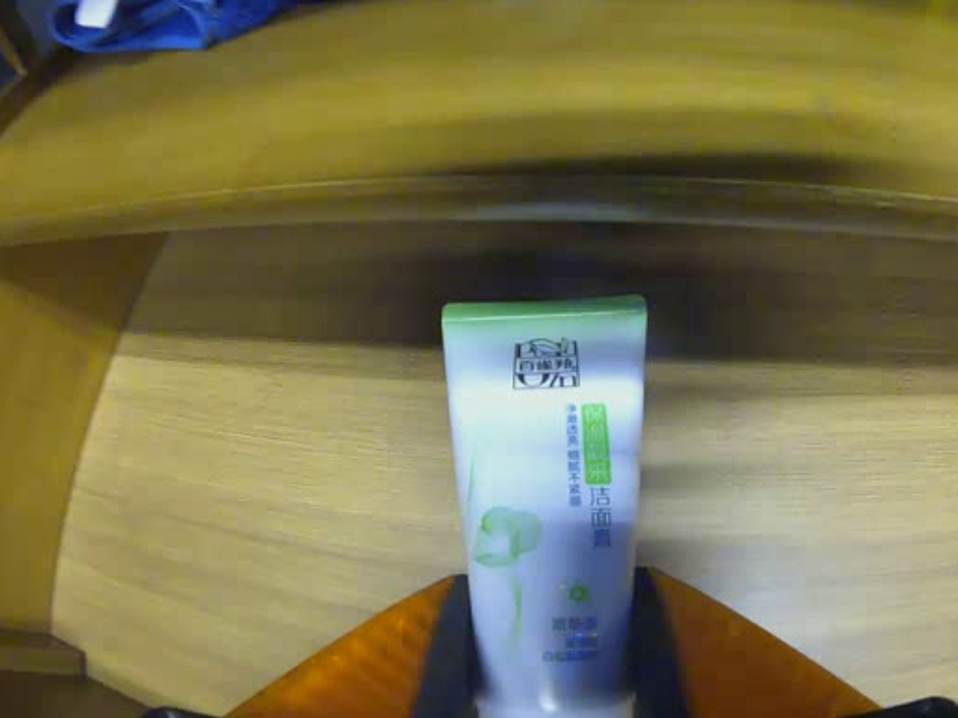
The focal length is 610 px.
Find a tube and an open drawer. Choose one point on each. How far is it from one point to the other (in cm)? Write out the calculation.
Tube: at (547, 530), depth ≈ 11.3 cm
Open drawer: at (236, 511), depth ≈ 22.3 cm
Offset in the image plane ≈ 13.6 cm
Depth offset = 22.3 - 11.3 = 11.0 cm
Straight-line distance = √(offset in the image plane² + depth offset²) = √(13.6² + 11.0²) = 17.5 cm
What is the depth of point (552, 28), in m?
0.151
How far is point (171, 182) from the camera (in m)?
0.135
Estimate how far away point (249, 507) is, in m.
0.223
